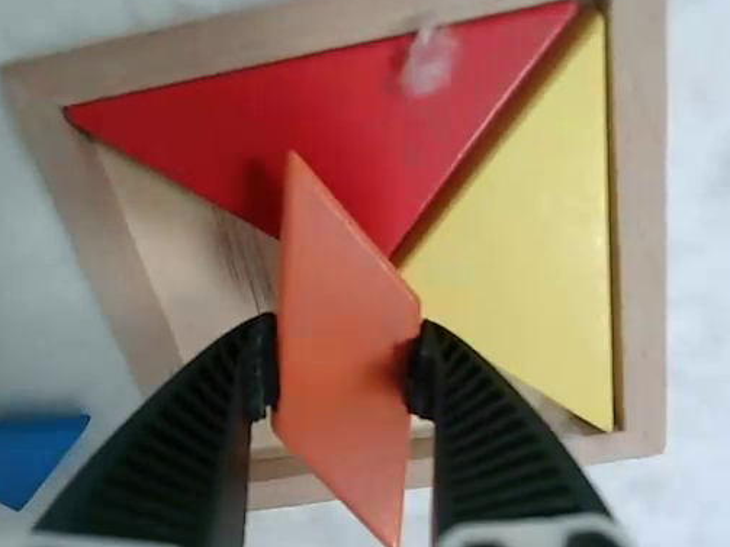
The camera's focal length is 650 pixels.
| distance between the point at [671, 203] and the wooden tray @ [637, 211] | 0.5 in |
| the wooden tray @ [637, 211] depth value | 5.1 in |
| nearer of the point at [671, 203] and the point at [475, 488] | the point at [475, 488] |
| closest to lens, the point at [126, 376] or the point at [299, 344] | the point at [299, 344] |
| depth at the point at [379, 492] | 5.0 in |
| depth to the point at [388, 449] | 4.9 in |
